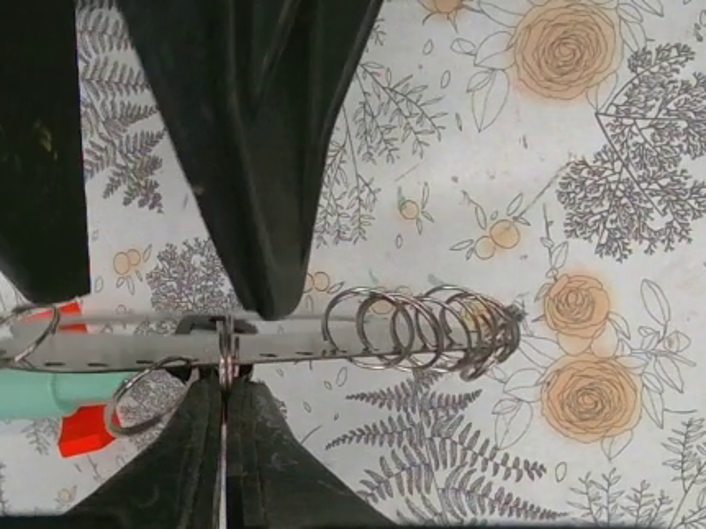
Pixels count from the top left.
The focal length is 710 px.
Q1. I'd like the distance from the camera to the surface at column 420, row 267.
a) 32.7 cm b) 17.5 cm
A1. a

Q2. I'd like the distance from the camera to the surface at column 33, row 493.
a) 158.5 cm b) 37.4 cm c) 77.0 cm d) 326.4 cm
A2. b

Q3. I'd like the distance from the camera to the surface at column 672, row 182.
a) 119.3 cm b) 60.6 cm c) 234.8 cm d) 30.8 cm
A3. d

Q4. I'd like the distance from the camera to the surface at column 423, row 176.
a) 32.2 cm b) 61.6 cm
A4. a

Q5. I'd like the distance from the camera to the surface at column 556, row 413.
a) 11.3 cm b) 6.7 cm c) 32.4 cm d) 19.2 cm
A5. c

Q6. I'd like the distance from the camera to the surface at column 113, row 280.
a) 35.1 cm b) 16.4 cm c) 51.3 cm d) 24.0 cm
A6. a

